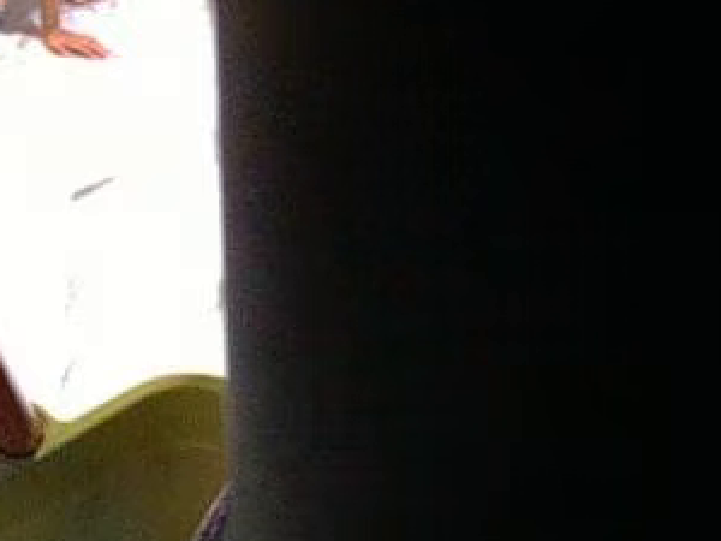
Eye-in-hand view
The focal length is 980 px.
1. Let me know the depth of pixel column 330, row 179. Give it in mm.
61 mm
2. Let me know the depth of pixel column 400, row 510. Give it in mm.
64 mm
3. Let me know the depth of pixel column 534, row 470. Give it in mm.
60 mm
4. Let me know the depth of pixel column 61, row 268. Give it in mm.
1204 mm
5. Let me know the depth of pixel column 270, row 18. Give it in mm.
61 mm
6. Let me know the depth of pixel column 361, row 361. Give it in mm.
62 mm
